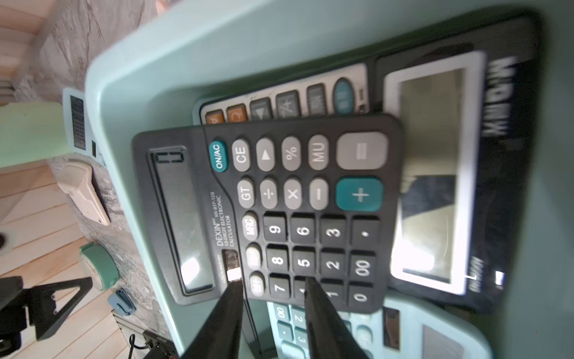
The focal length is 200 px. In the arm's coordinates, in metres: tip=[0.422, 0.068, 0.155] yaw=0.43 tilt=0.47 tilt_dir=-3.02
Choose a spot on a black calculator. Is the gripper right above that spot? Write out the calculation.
Black calculator: at (295, 211)
Spot straight below the gripper: (300, 250)
Gap right in the picture ≈ -0.004 m
Gap up in the picture ≈ 0.023 m
Picture right, in the arm's axes = (cos(yaw), sin(yaw)) = (cos(0.43), sin(0.43)) = (0.909, 0.417)
Picture up, in the arm's axes = (-sin(yaw), cos(yaw)) = (-0.417, 0.909)
Move = gap right × picture right + gap up × picture up = -0.004 × (0.909, 0.417) + 0.023 × (-0.417, 0.909) = (-0.013, 0.019) m
New position = tip + move = (0.422, 0.068) + (-0.013, 0.019) = (0.409, 0.087) m
Distance to move = √((-0.013)² + 0.019²) = 0.023 m
Lined up (within 0.02 m)? 0.023 ≥ 0.02, so no
